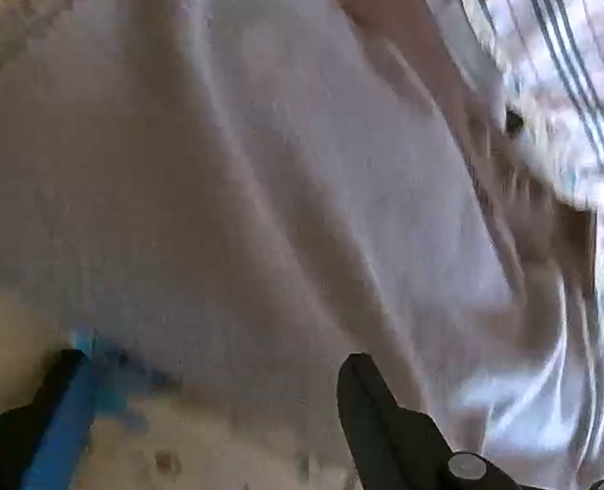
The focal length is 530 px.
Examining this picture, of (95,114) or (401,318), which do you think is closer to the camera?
(95,114)

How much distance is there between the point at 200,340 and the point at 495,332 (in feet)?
0.540

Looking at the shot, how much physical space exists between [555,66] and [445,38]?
0.234 meters

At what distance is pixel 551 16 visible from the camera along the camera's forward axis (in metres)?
0.453

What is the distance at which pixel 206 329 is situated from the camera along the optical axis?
0.125m

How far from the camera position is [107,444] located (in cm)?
10.4

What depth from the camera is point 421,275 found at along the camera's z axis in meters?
0.202

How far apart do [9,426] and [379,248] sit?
0.437 ft

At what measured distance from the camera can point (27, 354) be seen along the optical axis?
9.7 centimetres

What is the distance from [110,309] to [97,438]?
0.029 meters

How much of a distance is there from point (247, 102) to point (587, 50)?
1.578ft

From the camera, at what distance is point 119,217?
0.114 metres

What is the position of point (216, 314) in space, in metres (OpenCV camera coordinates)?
(-0.020, 0.017, 0.127)

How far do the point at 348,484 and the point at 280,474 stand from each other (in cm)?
3.3

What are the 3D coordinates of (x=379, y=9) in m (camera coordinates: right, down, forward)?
(0.044, -0.120, 0.254)

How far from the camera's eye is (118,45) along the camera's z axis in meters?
0.121

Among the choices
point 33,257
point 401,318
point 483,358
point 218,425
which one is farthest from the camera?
point 483,358

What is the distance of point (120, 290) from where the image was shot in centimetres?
11.3

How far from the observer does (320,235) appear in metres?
0.158

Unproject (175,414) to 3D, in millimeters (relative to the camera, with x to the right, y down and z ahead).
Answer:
(-29, 41, 120)

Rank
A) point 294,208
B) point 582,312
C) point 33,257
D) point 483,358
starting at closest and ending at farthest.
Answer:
point 33,257
point 294,208
point 483,358
point 582,312

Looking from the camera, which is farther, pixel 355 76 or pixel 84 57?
pixel 355 76

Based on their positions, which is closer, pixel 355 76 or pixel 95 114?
pixel 95 114
